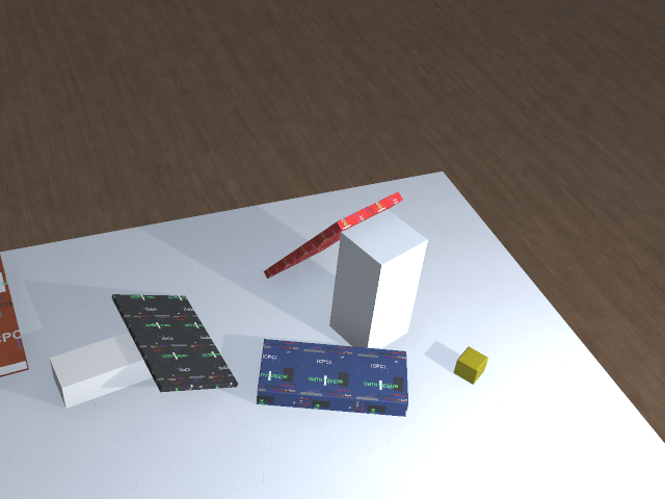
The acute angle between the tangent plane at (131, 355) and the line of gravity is 90°.
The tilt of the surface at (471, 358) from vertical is 89°.
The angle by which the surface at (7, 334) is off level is 0°.
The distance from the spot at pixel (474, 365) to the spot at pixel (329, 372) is 0.179m.
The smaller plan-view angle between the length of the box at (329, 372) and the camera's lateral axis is 2°.
